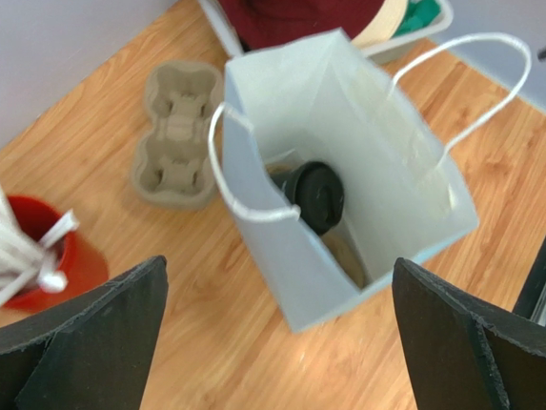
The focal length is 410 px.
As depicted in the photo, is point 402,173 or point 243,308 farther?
point 243,308

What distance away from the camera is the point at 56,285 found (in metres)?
0.315

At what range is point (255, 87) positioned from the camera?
379 millimetres

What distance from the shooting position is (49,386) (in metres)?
0.073

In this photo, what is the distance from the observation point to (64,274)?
38.0 cm

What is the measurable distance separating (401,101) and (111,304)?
31.6cm

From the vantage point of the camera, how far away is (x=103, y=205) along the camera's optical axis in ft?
1.818

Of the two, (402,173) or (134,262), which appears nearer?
(402,173)

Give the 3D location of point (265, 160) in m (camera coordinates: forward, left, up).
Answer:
(0.549, 0.010, 0.058)

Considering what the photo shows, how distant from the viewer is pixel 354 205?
491mm

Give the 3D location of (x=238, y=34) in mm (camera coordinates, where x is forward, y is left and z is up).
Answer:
(564, 46, 230)

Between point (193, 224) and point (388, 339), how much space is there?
0.985 feet

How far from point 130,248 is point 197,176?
5.04 inches

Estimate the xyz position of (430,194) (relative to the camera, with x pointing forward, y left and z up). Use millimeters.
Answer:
(358, -138, 9)

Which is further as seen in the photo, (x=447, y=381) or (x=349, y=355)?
(x=349, y=355)

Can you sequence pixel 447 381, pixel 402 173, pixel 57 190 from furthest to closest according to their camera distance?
1. pixel 57 190
2. pixel 402 173
3. pixel 447 381

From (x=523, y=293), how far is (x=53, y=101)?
73.3cm

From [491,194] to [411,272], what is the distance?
0.590m

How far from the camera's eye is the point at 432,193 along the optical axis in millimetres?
354

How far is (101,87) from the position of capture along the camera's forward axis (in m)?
0.622

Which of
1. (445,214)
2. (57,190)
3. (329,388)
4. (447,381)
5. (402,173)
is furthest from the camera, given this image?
(57,190)

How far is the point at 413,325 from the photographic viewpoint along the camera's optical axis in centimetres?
12.2

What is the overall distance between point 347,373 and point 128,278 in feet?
1.502
